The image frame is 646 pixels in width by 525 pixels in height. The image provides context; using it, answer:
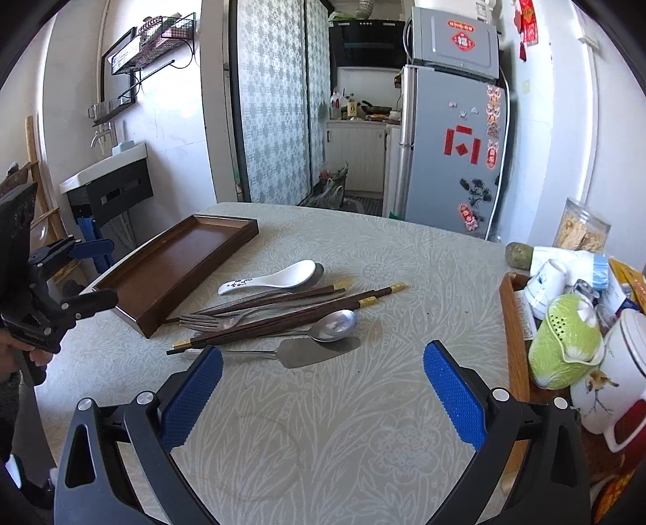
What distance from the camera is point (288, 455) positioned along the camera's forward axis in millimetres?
153

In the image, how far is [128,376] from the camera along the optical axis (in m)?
0.20

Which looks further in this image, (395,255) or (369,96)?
(369,96)

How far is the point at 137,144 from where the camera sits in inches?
30.27

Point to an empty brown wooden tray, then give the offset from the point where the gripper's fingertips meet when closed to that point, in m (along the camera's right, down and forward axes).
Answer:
(178, 259), offset (-0.247, -0.060, 0.244)

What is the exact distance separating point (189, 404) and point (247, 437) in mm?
127

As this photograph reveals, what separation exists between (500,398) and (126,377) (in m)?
0.32

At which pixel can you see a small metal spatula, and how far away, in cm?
[311,347], 24.3 cm

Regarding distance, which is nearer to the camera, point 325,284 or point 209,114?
point 325,284

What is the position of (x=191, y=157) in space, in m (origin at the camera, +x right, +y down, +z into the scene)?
(-0.487, -0.430, 0.762)

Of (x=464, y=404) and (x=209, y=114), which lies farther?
(x=209, y=114)

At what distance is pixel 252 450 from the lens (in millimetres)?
155

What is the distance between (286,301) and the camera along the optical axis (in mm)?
292

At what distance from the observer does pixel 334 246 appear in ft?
1.33

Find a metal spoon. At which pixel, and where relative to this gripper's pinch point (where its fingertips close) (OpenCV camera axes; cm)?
[335, 325], offset (1.3, 1.9, 12.7)

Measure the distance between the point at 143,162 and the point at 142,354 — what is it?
101.3 centimetres

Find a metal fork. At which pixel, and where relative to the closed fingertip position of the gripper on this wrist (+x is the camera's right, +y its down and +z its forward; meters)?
(210, 321), offset (-0.133, 0.021, 0.139)

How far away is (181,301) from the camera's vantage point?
0.30 metres

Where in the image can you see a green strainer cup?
(565, 343)

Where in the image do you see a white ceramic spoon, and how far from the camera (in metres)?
(275, 278), 0.321 metres

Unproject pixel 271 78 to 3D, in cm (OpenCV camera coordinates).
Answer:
(-27.7, -106.2, 103.3)

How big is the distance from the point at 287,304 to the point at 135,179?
3.397 feet

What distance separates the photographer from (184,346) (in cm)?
23.2
